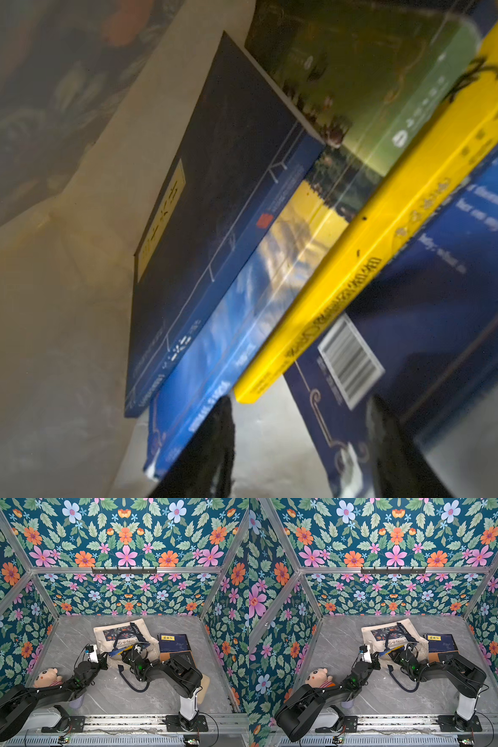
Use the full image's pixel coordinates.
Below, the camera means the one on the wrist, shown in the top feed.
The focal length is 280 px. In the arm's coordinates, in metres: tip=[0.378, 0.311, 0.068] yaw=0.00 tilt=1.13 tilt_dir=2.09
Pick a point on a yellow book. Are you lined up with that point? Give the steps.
Yellow book: at (375, 229)
Where the gripper would land, going straight down: (344, 408)
Gap right in the image ≈ 0.040 m
Gap up in the image ≈ 0.048 m
Image right, in the arm's axes = (cos(yaw), sin(yaw)) = (cos(0.00), sin(0.00)) = (1.000, 0.000)
Image up, in the arm's axes = (-sin(yaw), cos(yaw)) = (0.000, 1.000)
Move = gap right · image right + gap up · image up = 0.040 · (1.000, 0.000) + 0.048 · (0.000, 1.000) = (0.040, 0.048) m
New position = tip + move = (0.378, 0.311) + (0.040, 0.048) = (0.418, 0.359) m
Distance to move = √(0.040² + 0.048²) = 0.062 m
Lined up (within 0.02 m)? 0.062 ≥ 0.02, so no
